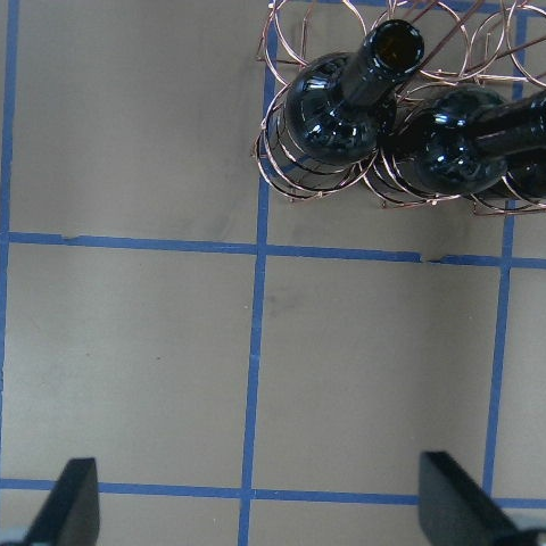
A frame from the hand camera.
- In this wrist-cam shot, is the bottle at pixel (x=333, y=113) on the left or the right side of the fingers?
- right
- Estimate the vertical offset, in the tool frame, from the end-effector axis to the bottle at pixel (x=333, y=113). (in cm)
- up: 14.0 cm
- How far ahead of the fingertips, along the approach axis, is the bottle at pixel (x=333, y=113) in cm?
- approximately 17.0 cm
